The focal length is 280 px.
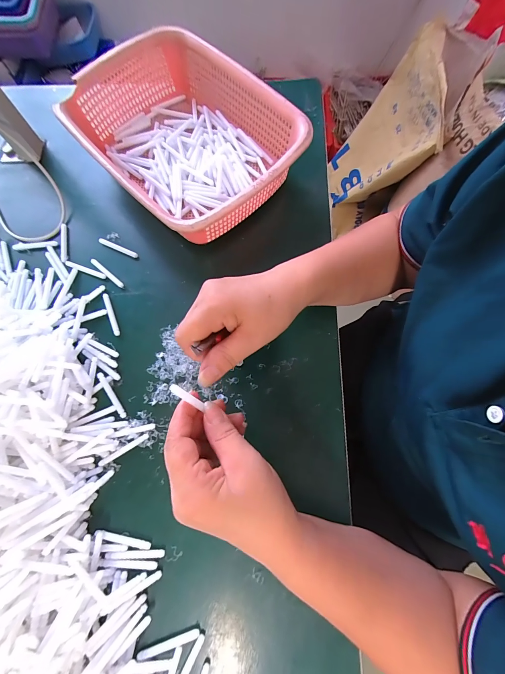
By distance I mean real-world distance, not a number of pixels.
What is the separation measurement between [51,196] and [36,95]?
0.189 m

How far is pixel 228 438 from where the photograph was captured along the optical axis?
0.214 m

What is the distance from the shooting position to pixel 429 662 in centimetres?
20.4

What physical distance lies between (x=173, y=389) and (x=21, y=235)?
1.206 feet

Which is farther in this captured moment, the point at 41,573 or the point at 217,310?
the point at 41,573

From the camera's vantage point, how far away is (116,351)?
1.112 ft

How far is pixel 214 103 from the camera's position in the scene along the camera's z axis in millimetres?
412

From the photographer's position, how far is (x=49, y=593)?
0.250m

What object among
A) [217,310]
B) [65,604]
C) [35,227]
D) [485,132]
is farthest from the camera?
[485,132]

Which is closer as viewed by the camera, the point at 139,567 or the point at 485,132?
the point at 139,567

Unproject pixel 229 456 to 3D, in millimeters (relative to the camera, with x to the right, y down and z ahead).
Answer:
(-16, 87, 203)

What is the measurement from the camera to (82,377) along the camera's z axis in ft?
1.028

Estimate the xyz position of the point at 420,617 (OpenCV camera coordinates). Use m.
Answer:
(0.127, 0.212, 0.212)

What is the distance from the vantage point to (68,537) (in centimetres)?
27.4

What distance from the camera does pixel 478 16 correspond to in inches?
30.62

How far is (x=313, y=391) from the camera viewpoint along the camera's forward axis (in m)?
0.325

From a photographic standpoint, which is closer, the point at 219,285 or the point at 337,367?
the point at 219,285

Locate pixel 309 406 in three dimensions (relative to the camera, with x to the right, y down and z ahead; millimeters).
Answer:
(66, 80, 320)

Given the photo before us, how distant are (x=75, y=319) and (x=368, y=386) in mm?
420

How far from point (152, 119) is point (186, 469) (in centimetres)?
48.6

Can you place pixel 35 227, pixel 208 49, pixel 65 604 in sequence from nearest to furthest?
pixel 65 604
pixel 208 49
pixel 35 227

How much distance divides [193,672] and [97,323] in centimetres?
36.5

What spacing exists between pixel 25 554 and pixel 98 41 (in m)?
1.531
